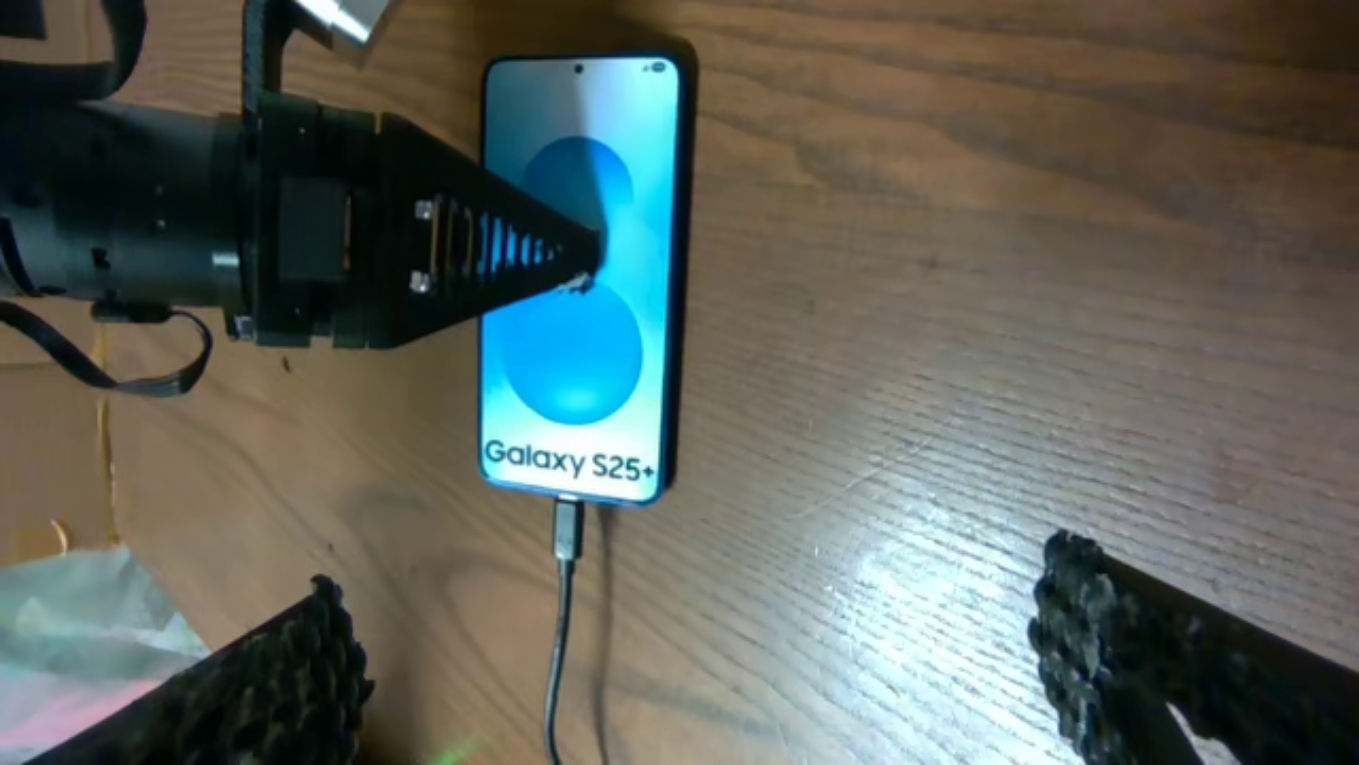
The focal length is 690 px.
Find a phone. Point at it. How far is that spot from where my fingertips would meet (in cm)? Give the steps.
Where the fingertips would meet: at (671, 633), depth ≈ 9.5 cm
Phone: at (587, 115), depth ≈ 24.8 cm
Ahead = object depth - fingertip depth = 24.8 - 9.5 = 15.3 cm
Right of the fingertips ≈ -3.1 cm
Down from the fingertips ≈ -13.0 cm
Straight-line distance = √(ahead² + right² + down²) = √(15.3² + (-3.1)² + (-13.0)²) = 20.3 cm
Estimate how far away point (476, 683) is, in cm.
35.1
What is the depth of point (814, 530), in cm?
22.3
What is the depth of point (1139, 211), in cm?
16.2
